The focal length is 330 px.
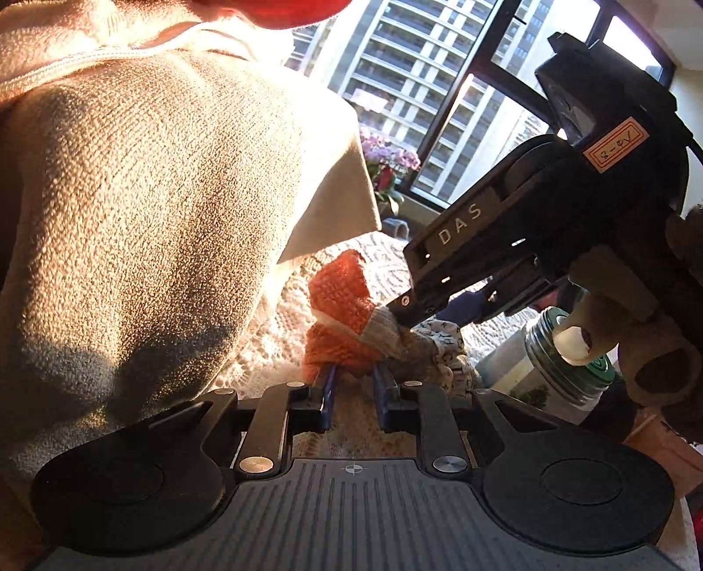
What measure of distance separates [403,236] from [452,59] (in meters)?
1.152

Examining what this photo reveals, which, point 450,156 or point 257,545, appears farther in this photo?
point 450,156

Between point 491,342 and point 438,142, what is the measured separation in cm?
185.8

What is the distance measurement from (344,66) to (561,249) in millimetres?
2067

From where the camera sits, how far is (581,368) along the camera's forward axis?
0.503ft

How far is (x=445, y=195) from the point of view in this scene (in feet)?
6.693

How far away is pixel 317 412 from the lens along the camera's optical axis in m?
0.093

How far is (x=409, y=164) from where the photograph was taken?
1.635 meters

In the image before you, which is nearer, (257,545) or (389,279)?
(257,545)

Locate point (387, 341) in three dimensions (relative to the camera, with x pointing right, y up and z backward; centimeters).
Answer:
(1.5, -2.4, -14.6)

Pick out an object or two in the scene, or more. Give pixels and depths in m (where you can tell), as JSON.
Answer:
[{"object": "white lace cloth", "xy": [281, 343]}, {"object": "green-lidded jar", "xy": [545, 362], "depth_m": 0.163}]

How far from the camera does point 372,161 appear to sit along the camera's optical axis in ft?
5.345

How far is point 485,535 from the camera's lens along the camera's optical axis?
3.9cm

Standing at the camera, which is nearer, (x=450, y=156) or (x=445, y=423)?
(x=445, y=423)

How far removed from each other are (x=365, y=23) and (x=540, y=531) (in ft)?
7.198

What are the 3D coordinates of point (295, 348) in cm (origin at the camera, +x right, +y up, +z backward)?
(-3.6, -3.7, -19.7)

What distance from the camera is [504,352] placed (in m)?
0.198

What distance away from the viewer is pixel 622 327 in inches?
4.52
